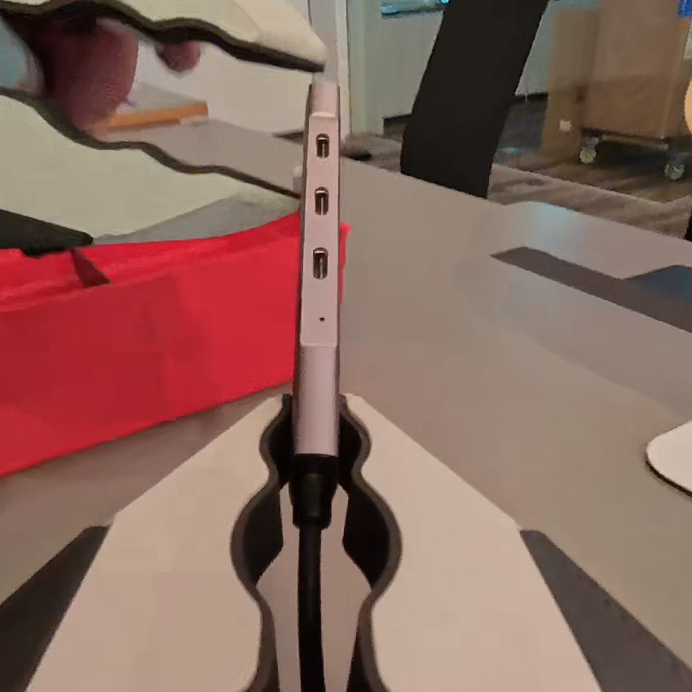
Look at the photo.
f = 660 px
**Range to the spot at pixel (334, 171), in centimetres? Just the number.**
15.5

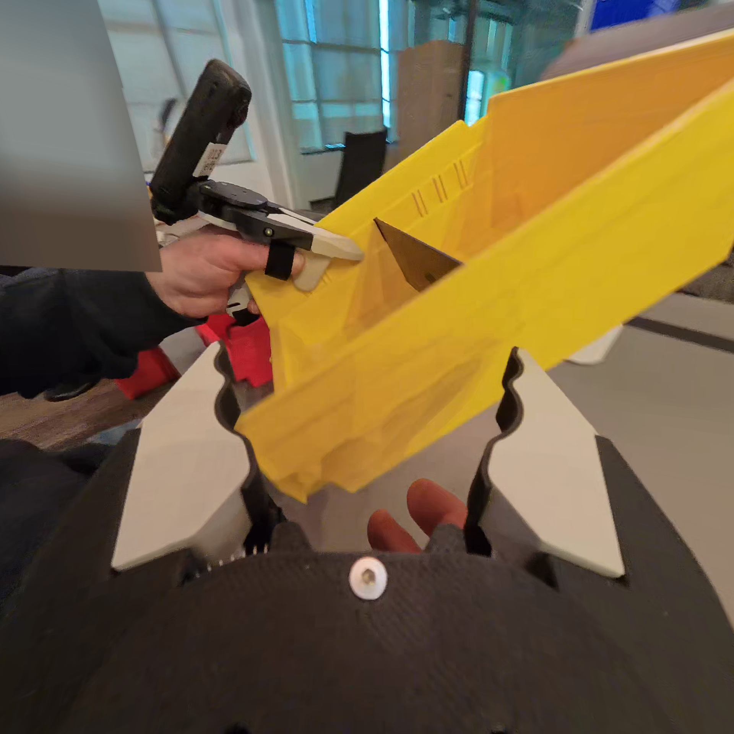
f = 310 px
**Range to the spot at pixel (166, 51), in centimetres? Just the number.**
369.4

